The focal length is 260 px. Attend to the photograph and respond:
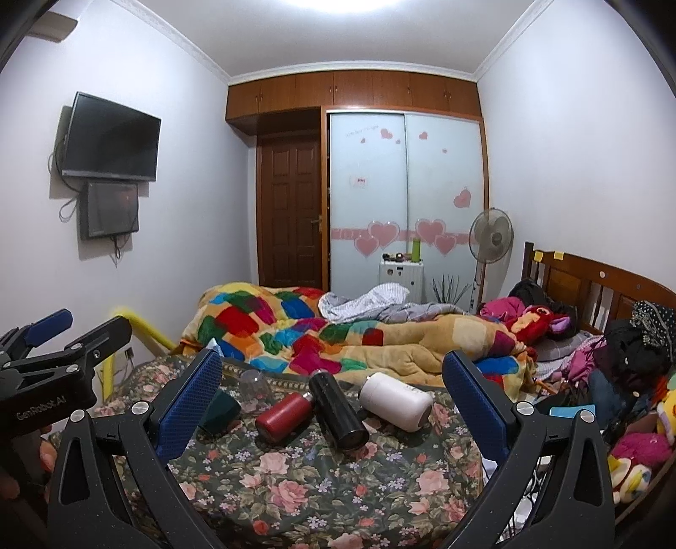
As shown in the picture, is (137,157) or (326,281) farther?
(326,281)

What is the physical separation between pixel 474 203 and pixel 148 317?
107.82 inches

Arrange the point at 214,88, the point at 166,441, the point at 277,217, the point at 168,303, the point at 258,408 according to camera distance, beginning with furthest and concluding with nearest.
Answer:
the point at 277,217, the point at 214,88, the point at 168,303, the point at 258,408, the point at 166,441

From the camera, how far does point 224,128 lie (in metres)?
2.13

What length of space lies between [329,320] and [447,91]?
7.718 ft

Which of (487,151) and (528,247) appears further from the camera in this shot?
(487,151)

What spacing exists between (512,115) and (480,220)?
0.93 metres

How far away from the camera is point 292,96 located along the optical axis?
2007 mm

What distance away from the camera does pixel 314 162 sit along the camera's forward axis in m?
2.74

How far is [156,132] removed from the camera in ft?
3.82

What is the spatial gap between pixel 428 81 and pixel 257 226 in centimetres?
246.3

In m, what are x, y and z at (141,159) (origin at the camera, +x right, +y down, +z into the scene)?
(-1.090, -0.690, 1.104)

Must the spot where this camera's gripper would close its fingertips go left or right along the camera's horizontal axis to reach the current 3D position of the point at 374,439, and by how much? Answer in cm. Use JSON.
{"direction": "right", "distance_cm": 8.1}

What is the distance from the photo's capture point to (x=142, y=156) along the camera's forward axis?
3.621 ft

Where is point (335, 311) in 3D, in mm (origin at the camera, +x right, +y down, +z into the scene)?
(26, 151, 1198)

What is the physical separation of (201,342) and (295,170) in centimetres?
239.9

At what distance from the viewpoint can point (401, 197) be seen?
215.5 cm

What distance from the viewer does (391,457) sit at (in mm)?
365

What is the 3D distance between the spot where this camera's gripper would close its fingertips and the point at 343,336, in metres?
0.86

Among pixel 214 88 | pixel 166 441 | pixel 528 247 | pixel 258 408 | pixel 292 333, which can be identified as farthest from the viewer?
pixel 214 88

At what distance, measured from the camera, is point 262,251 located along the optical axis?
3044 mm

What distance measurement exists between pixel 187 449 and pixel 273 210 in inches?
110.95

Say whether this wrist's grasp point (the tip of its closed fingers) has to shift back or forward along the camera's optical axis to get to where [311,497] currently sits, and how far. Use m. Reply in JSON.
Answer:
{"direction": "forward", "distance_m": 0.163}

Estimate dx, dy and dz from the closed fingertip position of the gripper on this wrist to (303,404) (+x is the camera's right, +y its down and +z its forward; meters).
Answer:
(-0.050, 0.200, 0.321)

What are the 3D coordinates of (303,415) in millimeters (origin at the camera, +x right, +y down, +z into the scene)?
(-50, 255, 439)

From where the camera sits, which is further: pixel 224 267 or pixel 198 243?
pixel 224 267

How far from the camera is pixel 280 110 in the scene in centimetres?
205.9
